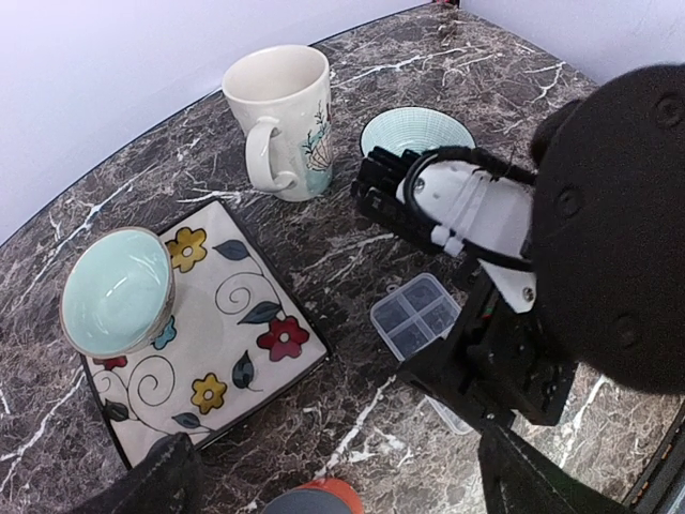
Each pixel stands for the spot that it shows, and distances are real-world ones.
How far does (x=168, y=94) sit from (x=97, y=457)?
0.492 m

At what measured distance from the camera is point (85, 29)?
1.092 ft

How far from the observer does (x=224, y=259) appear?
0.341 meters

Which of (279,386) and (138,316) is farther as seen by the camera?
(138,316)

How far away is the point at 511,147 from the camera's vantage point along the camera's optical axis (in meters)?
0.396

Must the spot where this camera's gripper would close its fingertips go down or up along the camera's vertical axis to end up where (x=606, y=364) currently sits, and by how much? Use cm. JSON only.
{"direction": "up", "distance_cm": 3.5}

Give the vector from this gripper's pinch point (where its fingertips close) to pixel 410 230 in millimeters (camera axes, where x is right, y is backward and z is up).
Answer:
(30, -58, 66)

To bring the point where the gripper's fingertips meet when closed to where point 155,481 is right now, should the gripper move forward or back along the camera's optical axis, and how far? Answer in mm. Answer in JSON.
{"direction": "back", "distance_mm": 25}

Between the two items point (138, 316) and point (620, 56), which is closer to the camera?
point (138, 316)

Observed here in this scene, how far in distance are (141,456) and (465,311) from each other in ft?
0.920

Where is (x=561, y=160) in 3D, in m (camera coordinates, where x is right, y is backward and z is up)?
(0.046, -0.063, 0.020)

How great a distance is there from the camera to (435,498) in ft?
0.766

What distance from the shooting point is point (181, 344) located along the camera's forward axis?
0.304 m

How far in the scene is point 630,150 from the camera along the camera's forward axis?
48 millimetres

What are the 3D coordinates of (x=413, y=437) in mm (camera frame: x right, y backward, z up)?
(63, -260, -140)

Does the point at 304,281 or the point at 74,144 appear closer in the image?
the point at 304,281

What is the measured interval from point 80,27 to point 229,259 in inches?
14.63

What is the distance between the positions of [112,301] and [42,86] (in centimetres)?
32.7

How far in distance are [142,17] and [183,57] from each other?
93 mm

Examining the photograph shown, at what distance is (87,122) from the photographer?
42.3 centimetres

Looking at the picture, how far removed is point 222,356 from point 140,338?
2.95 inches

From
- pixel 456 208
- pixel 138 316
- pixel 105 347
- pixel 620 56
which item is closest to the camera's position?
pixel 456 208

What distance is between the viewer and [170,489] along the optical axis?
7.4 cm

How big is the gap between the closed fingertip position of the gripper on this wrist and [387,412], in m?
0.196

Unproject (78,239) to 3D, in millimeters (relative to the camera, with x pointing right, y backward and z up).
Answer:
(-324, -390, 24)

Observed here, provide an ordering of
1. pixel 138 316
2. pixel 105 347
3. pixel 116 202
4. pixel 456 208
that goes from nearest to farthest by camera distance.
pixel 456 208 → pixel 105 347 → pixel 138 316 → pixel 116 202

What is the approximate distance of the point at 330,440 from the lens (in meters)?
0.265
